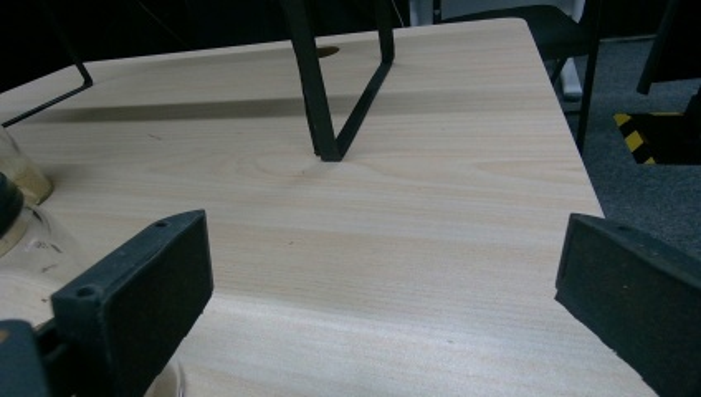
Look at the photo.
If I'm looking through this camera, how far away is point (665, 288)?
Options: 4 cm | 6 cm
-> 6 cm
Which is closer to the camera if you compare point (523, 248) and point (696, 100)?
Options: point (696, 100) | point (523, 248)
-> point (523, 248)
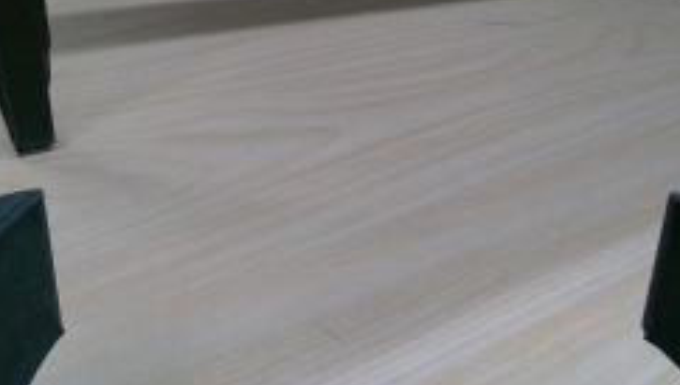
If I'm looking through this camera, how far away is point (85, 108)?
Options: 45 cm | 23 cm
-> 23 cm
Which is closer to the camera if you compare point (127, 248) and point (490, 153)?
Options: point (490, 153) | point (127, 248)
-> point (127, 248)
